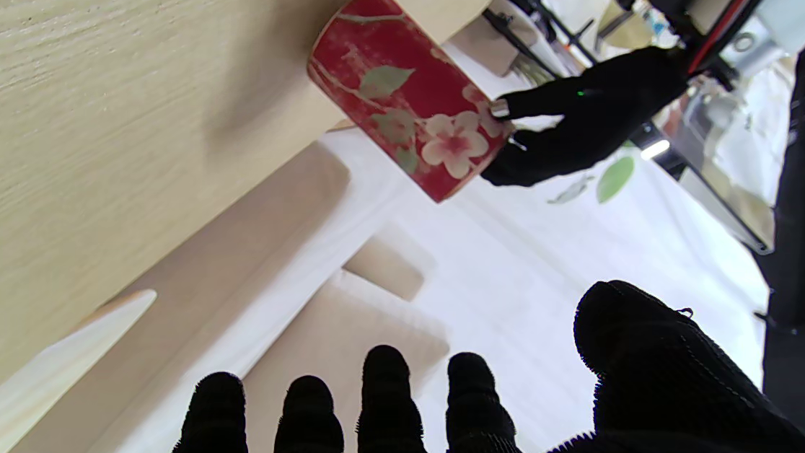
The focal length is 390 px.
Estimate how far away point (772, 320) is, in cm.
103.7
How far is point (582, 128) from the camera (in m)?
0.31
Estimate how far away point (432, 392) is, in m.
0.58
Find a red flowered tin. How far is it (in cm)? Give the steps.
Location: (381, 69)
Endpoints: (332, 19), (481, 170)
Apparent size = sqrt((481 - 332)**2 + (170 - 19)**2) = 212 px
Real size ~ 16.8 cm
Depth = focal length * real size / apparent size = 390 * 16.8 / 212 = 30.9 cm
